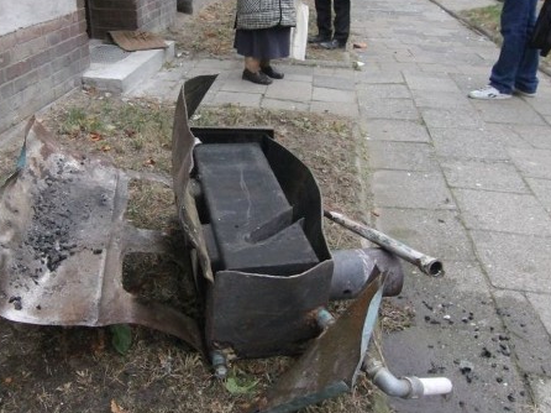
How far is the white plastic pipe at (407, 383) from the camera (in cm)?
152.9
